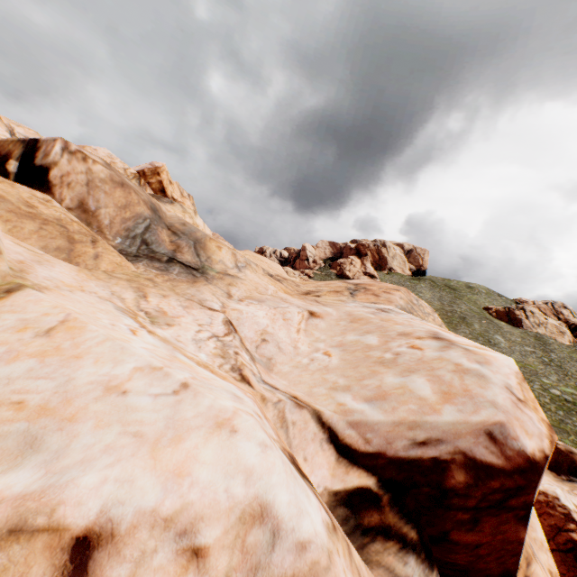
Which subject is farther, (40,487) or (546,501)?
(546,501)

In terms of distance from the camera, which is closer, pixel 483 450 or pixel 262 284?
pixel 483 450

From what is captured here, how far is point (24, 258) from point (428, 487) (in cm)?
952

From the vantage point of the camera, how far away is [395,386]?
22.0 ft

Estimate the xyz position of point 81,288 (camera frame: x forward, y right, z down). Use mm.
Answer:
(6430, -4611, 10)

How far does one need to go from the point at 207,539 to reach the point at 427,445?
4584 millimetres

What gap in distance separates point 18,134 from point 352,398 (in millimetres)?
26214

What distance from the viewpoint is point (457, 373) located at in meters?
6.79

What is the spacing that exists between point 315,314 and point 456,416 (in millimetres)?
5841

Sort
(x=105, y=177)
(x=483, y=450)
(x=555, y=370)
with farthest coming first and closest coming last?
(x=555, y=370), (x=105, y=177), (x=483, y=450)

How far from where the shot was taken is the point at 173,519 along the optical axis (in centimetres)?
242

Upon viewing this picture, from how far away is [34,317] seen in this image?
13.8ft

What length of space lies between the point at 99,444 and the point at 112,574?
1.02m

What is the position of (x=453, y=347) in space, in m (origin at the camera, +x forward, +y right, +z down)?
(7.86, 4.48, 1.61)

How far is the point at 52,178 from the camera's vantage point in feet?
31.4

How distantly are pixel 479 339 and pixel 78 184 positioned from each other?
64474 mm

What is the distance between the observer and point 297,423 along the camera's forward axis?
5574 mm

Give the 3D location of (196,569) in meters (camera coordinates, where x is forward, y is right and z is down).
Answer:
(2.34, -0.74, 2.28)

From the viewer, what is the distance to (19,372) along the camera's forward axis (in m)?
3.36

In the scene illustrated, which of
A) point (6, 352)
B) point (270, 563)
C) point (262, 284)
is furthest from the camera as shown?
point (262, 284)

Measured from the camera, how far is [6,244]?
6.66 m

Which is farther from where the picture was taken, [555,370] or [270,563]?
[555,370]

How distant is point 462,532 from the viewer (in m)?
5.39
